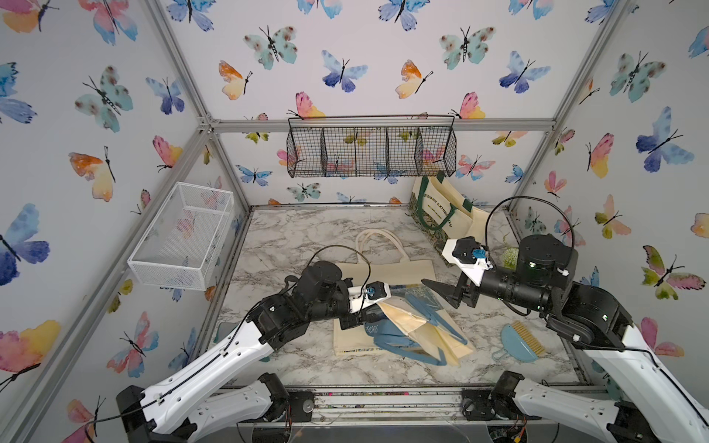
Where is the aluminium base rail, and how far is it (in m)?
(483, 405), 0.750 m
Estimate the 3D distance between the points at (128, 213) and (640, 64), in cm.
130.4
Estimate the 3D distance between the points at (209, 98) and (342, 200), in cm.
61.5
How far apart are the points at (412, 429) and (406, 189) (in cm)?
84.3
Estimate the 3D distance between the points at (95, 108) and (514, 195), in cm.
137.3
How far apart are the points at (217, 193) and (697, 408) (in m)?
1.015
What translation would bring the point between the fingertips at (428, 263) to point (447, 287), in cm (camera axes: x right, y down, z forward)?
1.5, 3.5, -7.0
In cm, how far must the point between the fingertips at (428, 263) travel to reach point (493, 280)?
12.6
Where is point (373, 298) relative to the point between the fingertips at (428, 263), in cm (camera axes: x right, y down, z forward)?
-11.1, 6.7, -1.4
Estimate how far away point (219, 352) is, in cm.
44.0
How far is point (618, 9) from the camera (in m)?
0.708
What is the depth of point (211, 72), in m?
0.848
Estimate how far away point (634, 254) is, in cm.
66.4
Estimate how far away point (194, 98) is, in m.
0.867
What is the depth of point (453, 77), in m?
0.863
